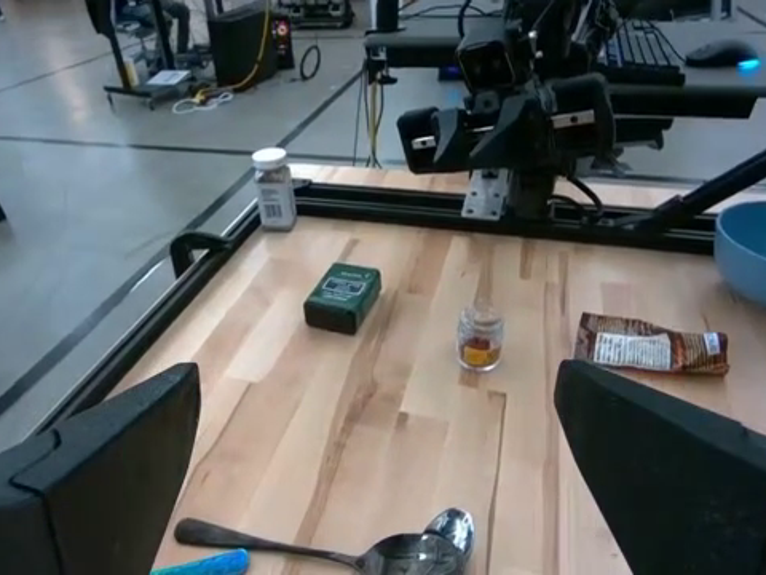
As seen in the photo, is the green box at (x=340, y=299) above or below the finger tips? above
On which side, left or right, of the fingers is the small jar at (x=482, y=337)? right
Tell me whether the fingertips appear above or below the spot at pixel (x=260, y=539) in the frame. above
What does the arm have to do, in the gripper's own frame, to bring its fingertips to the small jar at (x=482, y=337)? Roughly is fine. 12cm to the right; 14cm down; 32cm forward
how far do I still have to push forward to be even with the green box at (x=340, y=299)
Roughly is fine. ~41cm
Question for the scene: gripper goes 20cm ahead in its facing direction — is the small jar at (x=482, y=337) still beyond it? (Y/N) Y
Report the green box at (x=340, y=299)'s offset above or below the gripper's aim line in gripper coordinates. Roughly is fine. 14cm down
